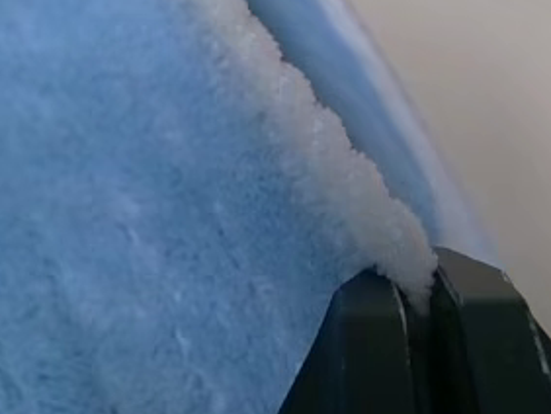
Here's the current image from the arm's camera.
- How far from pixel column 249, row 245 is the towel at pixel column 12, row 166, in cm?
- roughly 4.7 cm
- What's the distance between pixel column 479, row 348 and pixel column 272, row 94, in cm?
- roughly 5.5 cm
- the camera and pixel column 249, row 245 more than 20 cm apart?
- no
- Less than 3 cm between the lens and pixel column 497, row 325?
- no
